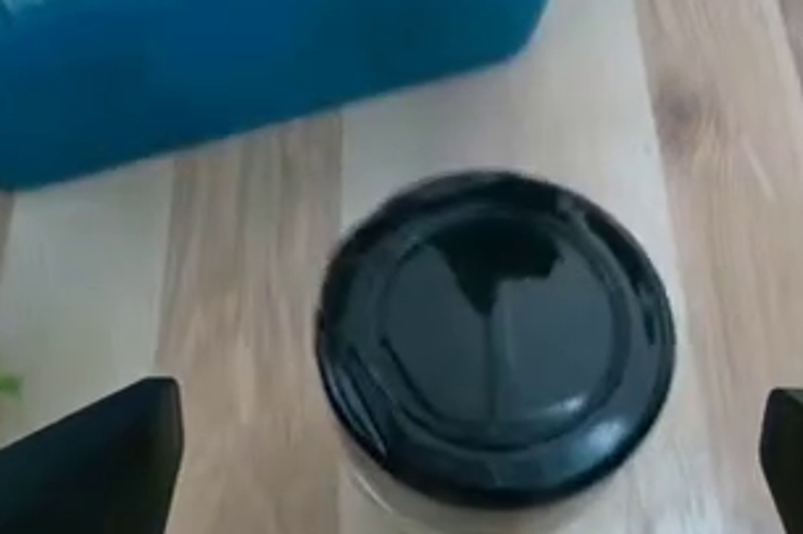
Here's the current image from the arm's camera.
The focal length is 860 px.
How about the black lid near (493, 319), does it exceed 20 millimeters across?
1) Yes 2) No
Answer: 1
